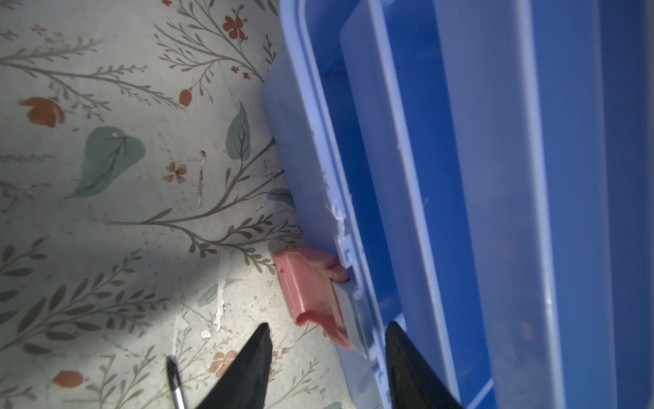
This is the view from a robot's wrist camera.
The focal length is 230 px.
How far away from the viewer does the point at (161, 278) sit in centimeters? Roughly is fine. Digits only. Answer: 12
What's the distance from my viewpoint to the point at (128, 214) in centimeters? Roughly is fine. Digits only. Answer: 11
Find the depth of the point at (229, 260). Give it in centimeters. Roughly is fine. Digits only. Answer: 13
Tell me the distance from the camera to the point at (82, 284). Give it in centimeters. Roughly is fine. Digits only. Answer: 10
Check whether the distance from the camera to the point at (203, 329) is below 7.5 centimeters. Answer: No
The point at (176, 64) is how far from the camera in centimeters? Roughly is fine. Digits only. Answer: 12
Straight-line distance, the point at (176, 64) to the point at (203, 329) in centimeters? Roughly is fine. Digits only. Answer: 13
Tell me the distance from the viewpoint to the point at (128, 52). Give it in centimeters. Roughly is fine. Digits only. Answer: 11
